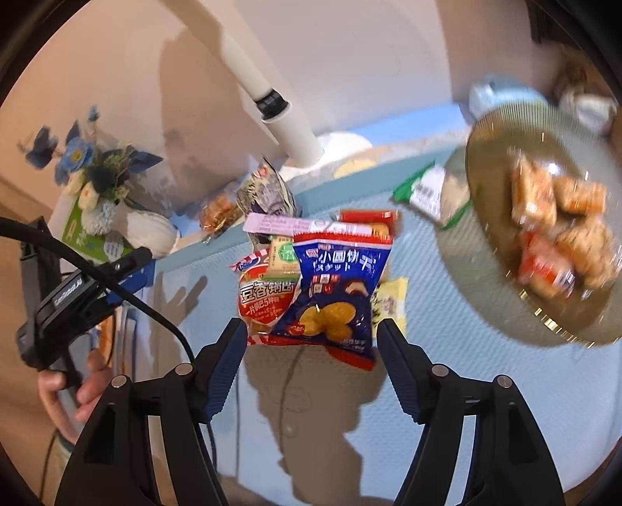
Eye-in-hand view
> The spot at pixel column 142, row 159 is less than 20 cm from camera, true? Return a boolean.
false
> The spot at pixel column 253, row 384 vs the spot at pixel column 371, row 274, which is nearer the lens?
spot at pixel column 371, row 274
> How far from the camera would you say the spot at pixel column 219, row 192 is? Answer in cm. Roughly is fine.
46
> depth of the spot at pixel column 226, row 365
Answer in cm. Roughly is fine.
8
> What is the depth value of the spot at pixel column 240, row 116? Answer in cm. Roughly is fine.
32
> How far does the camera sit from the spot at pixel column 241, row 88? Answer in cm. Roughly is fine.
27
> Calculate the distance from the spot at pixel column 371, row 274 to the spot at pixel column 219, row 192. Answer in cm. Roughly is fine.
39
